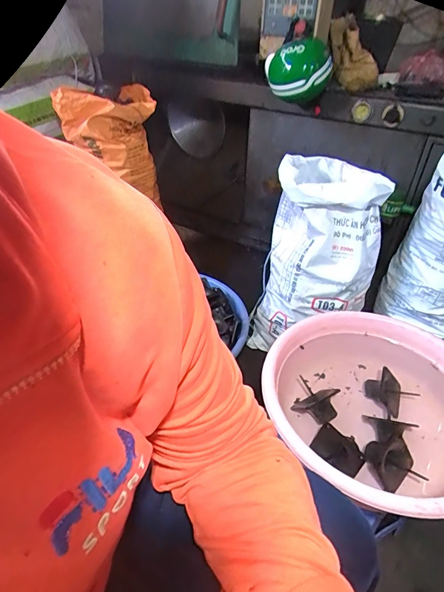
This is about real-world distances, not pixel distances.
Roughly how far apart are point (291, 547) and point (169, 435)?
0.114 metres

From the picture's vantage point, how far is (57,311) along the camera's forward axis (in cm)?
15.7

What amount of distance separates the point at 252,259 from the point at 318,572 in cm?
200.1

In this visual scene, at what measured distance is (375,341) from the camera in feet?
2.804

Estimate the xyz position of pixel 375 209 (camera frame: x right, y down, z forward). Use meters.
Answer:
(0.541, -0.305, 1.288)

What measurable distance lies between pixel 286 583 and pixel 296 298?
3.783 feet

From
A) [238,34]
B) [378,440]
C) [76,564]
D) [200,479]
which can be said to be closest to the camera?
[76,564]

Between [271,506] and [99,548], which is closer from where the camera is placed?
[99,548]

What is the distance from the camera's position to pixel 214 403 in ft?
0.937

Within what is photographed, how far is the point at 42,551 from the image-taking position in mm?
186

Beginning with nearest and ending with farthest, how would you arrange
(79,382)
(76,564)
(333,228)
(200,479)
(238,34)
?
1. (79,382)
2. (76,564)
3. (200,479)
4. (333,228)
5. (238,34)

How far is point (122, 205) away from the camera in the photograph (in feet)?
0.666

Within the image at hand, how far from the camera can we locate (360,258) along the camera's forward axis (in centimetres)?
127.7

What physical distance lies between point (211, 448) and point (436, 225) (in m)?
1.257

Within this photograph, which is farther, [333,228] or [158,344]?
[333,228]

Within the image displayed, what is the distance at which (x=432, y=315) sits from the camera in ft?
4.369

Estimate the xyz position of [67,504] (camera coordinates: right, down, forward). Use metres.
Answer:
(-0.083, 0.112, 0.196)

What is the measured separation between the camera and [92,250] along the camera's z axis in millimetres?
188

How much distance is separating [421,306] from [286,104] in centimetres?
100.4

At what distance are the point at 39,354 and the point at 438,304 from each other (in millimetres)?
1422

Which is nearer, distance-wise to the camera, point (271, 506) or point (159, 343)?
point (159, 343)

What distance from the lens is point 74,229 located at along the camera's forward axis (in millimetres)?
183

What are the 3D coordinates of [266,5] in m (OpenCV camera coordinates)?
(0.196, -1.284, 1.611)
